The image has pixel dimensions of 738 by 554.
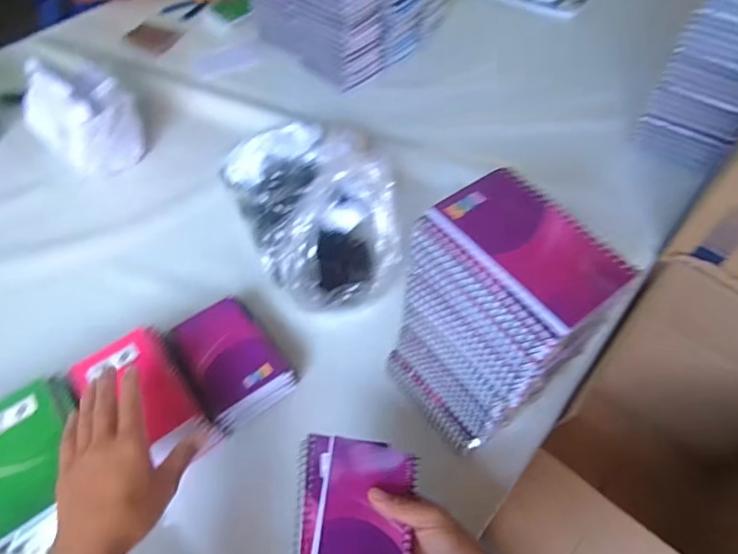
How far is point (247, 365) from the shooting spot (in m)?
0.53

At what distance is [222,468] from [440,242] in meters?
0.35

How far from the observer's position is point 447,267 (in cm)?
36.0

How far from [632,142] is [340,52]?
1.706ft

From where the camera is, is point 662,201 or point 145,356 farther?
point 662,201

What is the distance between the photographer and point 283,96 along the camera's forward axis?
1.01 m

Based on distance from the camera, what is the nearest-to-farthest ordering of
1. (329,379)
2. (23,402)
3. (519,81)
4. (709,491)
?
(23,402) → (329,379) → (709,491) → (519,81)

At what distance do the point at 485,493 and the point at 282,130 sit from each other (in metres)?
0.52

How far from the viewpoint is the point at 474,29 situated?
1.05 metres

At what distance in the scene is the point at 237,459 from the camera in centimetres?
51.5

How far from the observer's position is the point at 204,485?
1.655 feet

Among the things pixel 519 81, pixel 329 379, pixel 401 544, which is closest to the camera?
pixel 401 544

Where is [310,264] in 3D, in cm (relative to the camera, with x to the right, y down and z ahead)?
(-7.0, -1.5, 57.3)

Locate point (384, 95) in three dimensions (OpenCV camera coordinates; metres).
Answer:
(0.034, -0.399, 1.062)

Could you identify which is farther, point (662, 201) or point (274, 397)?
point (662, 201)

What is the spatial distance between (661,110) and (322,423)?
689mm

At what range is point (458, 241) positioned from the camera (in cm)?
34.1

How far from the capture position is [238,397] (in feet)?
1.70

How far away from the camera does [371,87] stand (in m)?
1.06

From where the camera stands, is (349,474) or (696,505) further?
(696,505)

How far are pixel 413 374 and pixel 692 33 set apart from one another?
2.020 ft

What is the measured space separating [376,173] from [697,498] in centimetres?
74.0

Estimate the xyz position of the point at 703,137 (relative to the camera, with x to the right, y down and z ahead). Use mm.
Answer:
(499, -208, 720)
